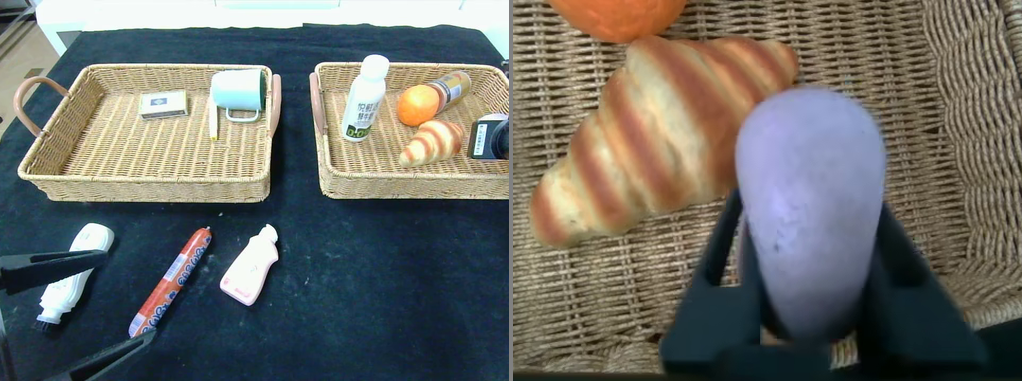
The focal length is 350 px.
Measured point to point, the croissant near [657, 134] and pixel [624, 256] are 77 millimetres apart.
The distance from the camera to pixel [623, 307] is 180 millimetres.
From the look of it, the croissant near [657, 134] is 145 millimetres from the camera.
Relative to the camera, pixel [784, 63] sits at a depth of 184 millimetres.
Looking through the camera, pixel [624, 256] is about 184 millimetres away.
The camera depth at pixel [1017, 256] is 180 millimetres.
